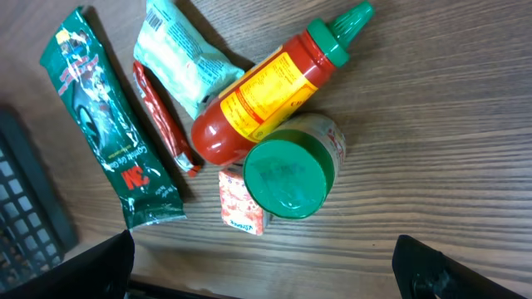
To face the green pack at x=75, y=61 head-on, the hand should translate 10 inches to the left and 1 inch up.
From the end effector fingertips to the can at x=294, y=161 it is 4 inches.
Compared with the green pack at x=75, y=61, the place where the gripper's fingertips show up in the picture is lower.
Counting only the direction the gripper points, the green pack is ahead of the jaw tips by 11 inches.
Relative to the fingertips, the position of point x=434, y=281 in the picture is lower.
